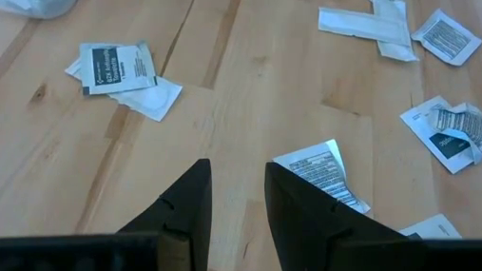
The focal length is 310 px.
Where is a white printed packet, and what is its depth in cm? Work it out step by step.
Location: (442, 35)
Endpoints: (425, 22), (470, 56)
Size in pixels = √((470 − 425)² + (56 − 22)²) = 56 px
True size ≈ 5.2 cm
Depth = focal length × true size ÷ size in pixels = 310 × 5.2 ÷ 56 = 28.8 cm
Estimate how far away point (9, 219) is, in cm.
19.0
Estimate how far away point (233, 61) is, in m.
0.266
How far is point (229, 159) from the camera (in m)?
0.222
